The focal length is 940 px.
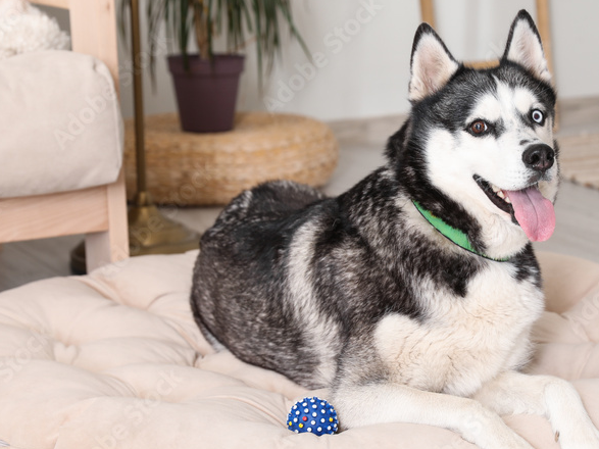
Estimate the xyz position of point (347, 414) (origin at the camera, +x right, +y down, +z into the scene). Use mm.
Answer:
(92, 365, 1790)

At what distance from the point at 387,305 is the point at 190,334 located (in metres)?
0.74

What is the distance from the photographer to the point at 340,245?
6.37ft

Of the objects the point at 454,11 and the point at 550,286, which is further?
the point at 454,11

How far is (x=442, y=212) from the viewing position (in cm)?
181

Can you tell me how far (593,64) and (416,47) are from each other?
4.31 meters

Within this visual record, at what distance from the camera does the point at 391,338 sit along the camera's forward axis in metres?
1.78

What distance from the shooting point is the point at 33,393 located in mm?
1840

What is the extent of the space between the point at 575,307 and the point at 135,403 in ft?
4.02

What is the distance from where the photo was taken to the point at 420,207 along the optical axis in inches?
72.5

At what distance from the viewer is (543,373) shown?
6.88 ft

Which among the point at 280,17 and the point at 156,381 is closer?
the point at 156,381

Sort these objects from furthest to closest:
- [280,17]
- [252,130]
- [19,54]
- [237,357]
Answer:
1. [280,17]
2. [252,130]
3. [19,54]
4. [237,357]

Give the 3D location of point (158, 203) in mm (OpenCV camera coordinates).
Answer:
(-584, -86, 4000)

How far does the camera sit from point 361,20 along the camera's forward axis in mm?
5178

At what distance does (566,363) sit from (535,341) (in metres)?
0.11

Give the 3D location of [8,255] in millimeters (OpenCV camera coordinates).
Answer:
(-1014, 111, 3397)

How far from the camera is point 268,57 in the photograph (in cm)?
477

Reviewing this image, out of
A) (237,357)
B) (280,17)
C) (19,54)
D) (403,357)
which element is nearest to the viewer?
(403,357)

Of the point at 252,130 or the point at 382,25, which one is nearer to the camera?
the point at 252,130

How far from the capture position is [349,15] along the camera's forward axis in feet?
16.8

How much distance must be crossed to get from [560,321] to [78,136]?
4.44 feet

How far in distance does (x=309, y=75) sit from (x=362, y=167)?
2.45 ft
